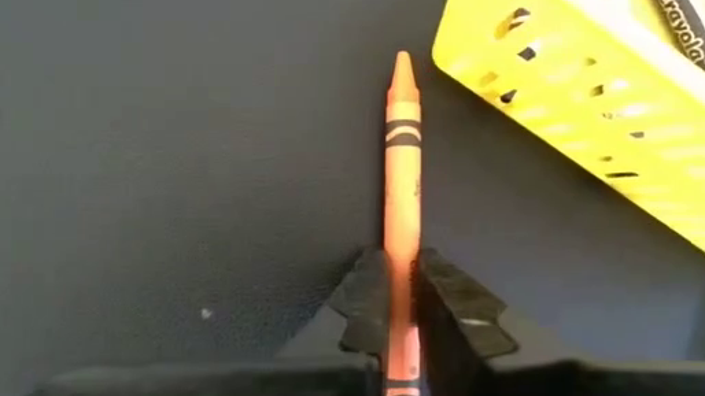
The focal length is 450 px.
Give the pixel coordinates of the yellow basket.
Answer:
(637,92)

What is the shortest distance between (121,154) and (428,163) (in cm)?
6.8

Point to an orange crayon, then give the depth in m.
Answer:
(401, 215), 0.101 m

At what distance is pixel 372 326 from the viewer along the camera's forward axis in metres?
0.068

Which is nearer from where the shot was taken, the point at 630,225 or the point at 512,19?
the point at 512,19

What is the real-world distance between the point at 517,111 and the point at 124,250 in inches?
3.69

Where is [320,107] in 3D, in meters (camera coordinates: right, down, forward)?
(-0.007, -0.021, 0.103)

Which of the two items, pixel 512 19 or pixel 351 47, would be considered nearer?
pixel 512 19

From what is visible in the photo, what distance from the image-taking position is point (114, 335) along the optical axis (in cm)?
9.3

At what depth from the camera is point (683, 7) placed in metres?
0.119

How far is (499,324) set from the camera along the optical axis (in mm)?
69

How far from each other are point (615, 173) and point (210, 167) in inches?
3.79

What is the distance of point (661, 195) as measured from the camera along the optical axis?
104 mm

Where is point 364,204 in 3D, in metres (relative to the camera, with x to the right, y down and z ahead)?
(0.003, 0.002, 0.104)

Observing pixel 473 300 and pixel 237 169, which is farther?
pixel 237 169

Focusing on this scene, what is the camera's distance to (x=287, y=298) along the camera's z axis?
9.9 centimetres

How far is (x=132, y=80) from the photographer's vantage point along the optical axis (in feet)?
0.316

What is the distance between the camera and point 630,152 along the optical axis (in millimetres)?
95

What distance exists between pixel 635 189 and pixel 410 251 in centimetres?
6.0
